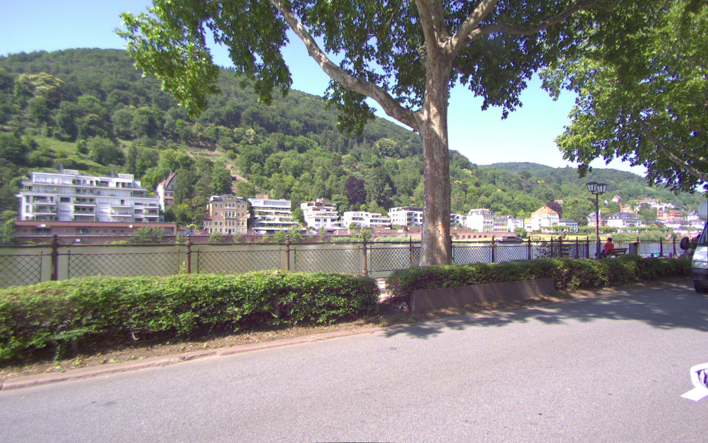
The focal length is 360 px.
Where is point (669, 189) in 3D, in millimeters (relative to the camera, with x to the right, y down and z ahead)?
(31797, -3375, 36851)

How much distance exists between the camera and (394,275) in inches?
278

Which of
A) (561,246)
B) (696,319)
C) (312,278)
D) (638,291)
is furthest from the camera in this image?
(561,246)

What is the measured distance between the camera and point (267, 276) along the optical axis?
18.1 ft

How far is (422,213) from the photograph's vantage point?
948 cm

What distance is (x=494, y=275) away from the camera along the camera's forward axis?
8.22 meters

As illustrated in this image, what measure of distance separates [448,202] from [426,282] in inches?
127

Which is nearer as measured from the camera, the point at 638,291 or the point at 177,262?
the point at 177,262

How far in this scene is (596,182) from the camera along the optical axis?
1775cm

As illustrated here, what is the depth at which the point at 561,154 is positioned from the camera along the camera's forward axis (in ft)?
88.3

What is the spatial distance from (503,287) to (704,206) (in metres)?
7.50

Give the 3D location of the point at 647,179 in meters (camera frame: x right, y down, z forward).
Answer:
(26.86, -3.97, 33.55)

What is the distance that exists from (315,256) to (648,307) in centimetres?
777

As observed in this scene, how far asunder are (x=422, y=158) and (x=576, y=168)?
24.5 m

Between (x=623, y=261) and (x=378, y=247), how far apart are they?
7486 millimetres

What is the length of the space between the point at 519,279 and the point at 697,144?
107 ft

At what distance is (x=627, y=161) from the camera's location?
3449 centimetres

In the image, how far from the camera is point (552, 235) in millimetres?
18398

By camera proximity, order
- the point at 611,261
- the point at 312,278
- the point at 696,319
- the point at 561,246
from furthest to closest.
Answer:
the point at 561,246
the point at 611,261
the point at 696,319
the point at 312,278

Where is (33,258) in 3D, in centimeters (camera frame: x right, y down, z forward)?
(-653, 67, 732)

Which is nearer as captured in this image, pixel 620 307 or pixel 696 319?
pixel 696 319

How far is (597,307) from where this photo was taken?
25.0 feet

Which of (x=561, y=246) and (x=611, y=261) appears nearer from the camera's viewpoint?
(x=611, y=261)
